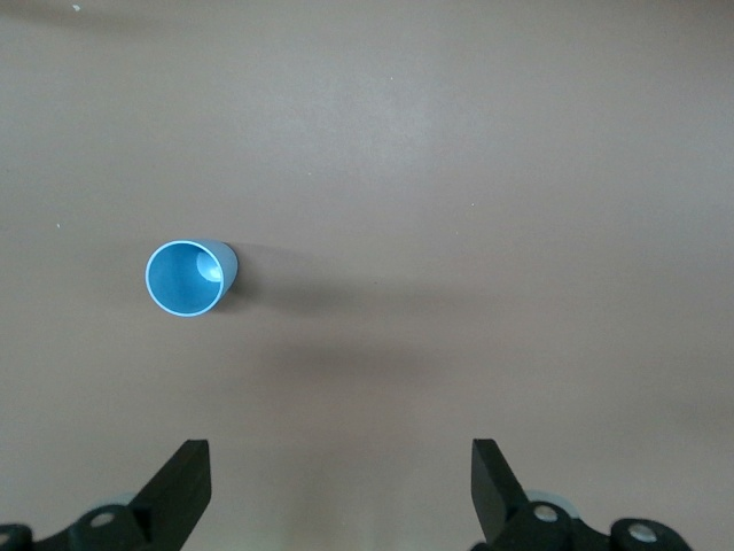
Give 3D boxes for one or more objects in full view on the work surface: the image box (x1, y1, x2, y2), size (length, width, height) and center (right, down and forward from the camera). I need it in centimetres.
1. blue plastic cup: [146, 240, 237, 317]; [8.4, 7.6, 8.7]; [-18.9, -0.4, 50.8] cm

